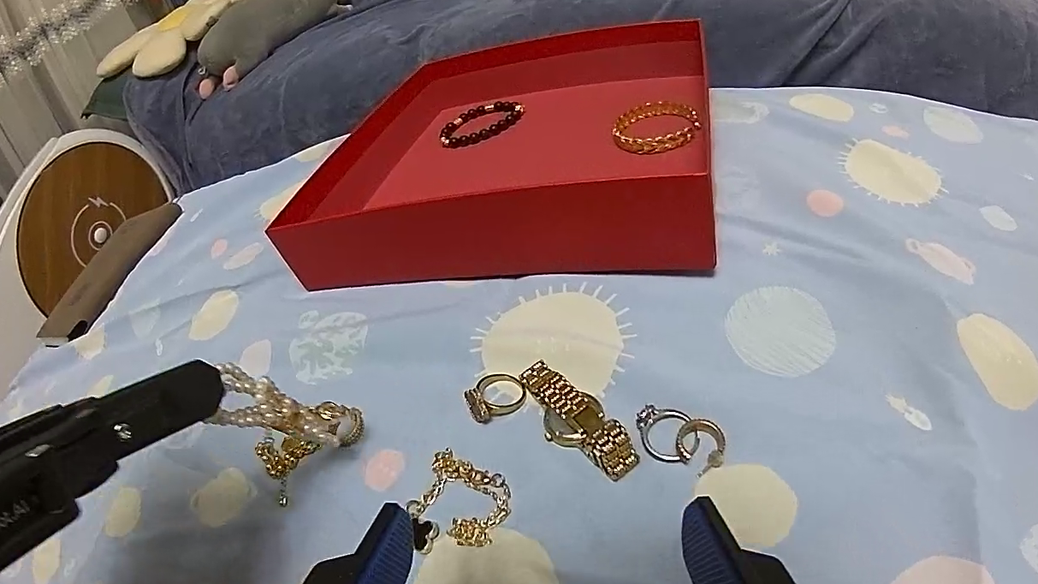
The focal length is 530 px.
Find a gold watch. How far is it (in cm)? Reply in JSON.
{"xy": [586, 418], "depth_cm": 19.4}
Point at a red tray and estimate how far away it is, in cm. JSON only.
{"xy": [501, 234], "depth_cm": 23.2}
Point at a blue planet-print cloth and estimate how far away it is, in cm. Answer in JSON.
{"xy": [928, 294], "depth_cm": 18.4}
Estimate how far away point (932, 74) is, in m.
0.530
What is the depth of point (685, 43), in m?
0.334
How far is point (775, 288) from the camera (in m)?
0.212
